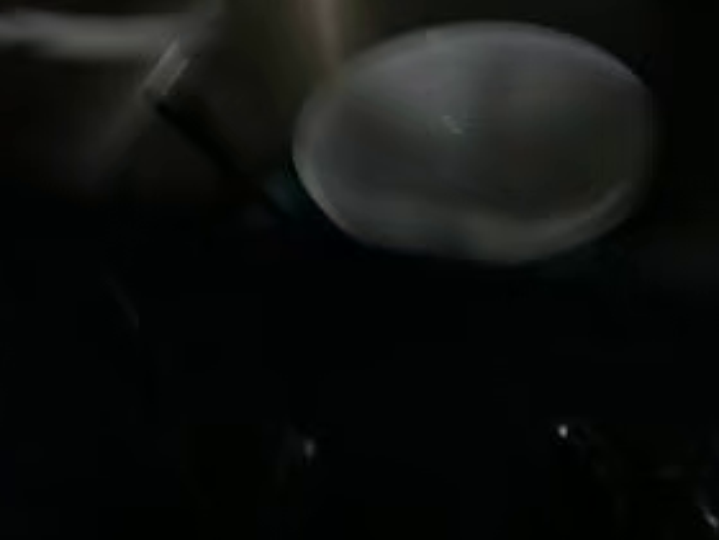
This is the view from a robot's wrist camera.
- range to the white plate at pixel (473, 142): 477 mm
- distance camera to the surface at (625, 75): 452 mm
- measured depth of the surface at (319, 150): 461 mm
- the surface at (47, 127) z distance from camera: 457 mm
- the surface at (502, 99)/the surface at (579, 446) closer to camera: The surface at (579, 446)
- the surface at (563, 145) depth value: 454 mm
- depth to the surface at (473, 201): 452 mm
